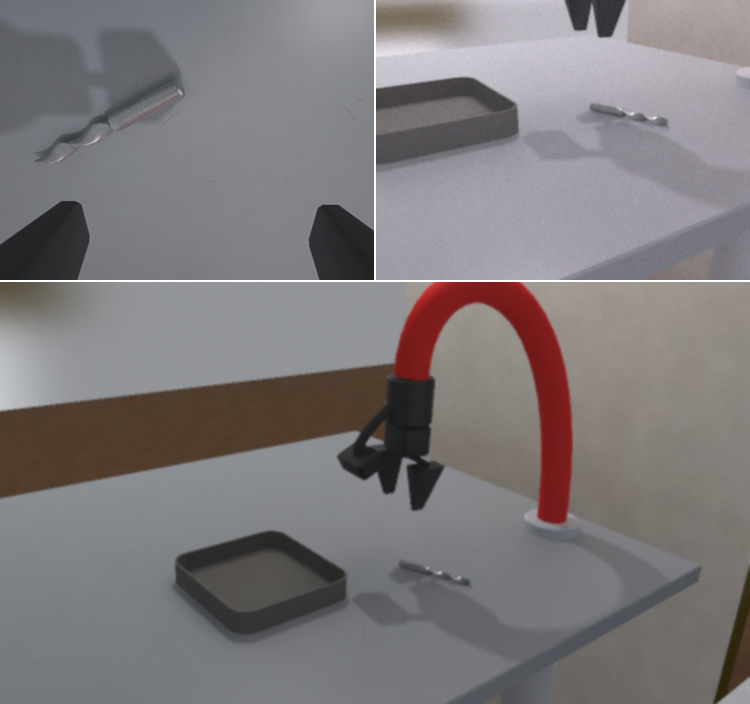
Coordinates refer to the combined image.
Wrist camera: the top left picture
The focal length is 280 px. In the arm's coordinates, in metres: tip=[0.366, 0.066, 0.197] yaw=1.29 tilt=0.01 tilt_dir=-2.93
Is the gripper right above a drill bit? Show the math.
Drill bit: at (117, 121)
Where the gripper would land: (200, 92)
Error right in the image ≈ -0.048 m
Error up in the image ≈ -0.014 m
Image right, in the arm's axes = (cos(yaw), sin(yaw)) = (cos(1.29), sin(1.29)) = (0.277, 0.961)
Image up, in the arm's axes = (-sin(yaw), cos(yaw)) = (-0.961, 0.277)
Move = error right × image right + error up × image up = -0.048 × (0.277, 0.961) + (-0.014) × (-0.961, 0.277) = (0.000, -0.050) m
Target = tip + move = (0.366, 0.066) + (0.000, -0.050) = (0.366, 0.016) m
Distance to move = √(0.000² + (-0.050)²) = 0.050 m
Lined up (within 0.02 m)? 0.050 ≥ 0.02, so no
